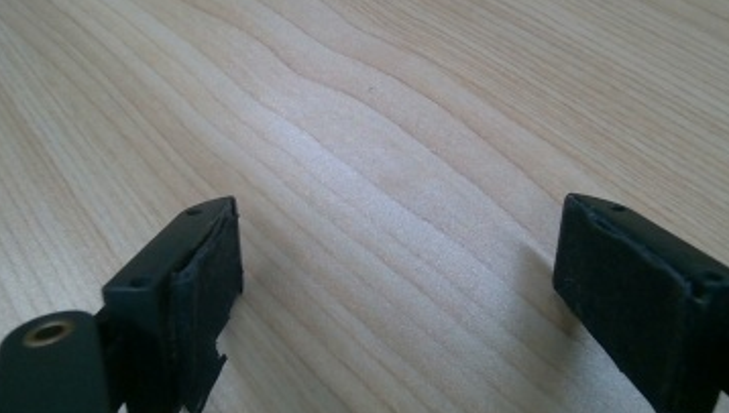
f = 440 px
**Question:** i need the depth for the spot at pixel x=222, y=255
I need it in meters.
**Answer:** I'd estimate 0.08m.

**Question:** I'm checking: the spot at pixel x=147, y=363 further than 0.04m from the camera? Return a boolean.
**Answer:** true

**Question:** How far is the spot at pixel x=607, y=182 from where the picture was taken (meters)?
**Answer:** The spot at pixel x=607, y=182 sits about 0.12m away.

